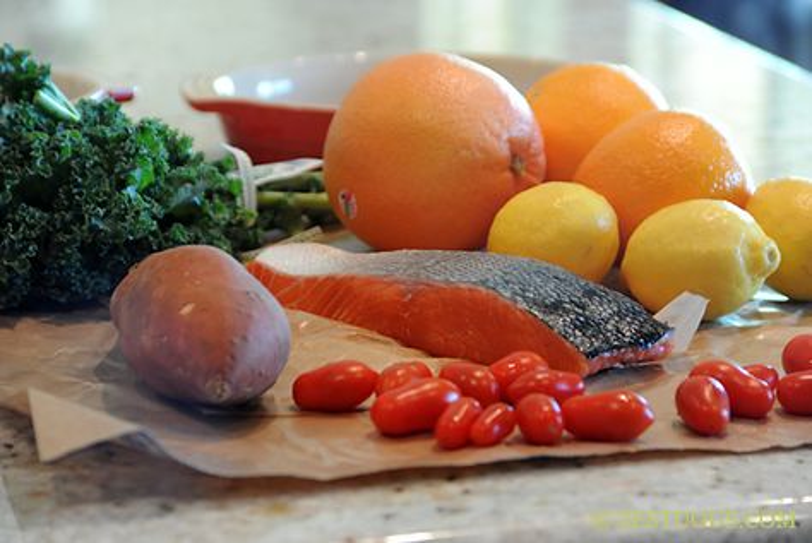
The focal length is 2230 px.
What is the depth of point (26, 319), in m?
1.109
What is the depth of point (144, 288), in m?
0.990
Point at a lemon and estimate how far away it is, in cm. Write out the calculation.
Location: (699, 256)
Edges: (620, 264), (778, 250)
Size in pixels = sqrt((778 - 620)^2 + (264 - 250)^2) = 159 px
Actual size: about 7.8 cm
Distance = focal length * actual size / size in pixels = 2230 * 7.8 / 159 = 109.4 cm
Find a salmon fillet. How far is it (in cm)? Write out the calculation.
Location: (466, 305)
Edges: (250, 268), (668, 340)
Size in pixels = sqrt((668 - 250)^2 + (340 - 268)^2) = 424 px
Actual size: about 20.1 cm
Distance = focal length * actual size / size in pixels = 2230 * 20.1 / 424 = 105.7 cm
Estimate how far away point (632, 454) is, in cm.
93.5
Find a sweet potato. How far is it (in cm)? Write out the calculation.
Location: (201, 328)
Edges: (122, 281), (280, 372)
Size in pixels = sqrt((280 - 122)^2 + (372 - 281)^2) = 182 px
Actual size: about 7.9 cm
Distance = focal length * actual size / size in pixels = 2230 * 7.9 / 182 = 96.8 cm
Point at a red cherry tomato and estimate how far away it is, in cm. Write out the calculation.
Location: (413, 406)
Edges: (372, 422), (458, 387)
Size in pixels = sqrt((458 - 372)^2 + (422 - 387)^2) = 93 px
Actual size: about 3.9 cm
Distance = focal length * actual size / size in pixels = 2230 * 3.9 / 93 = 93.5 cm
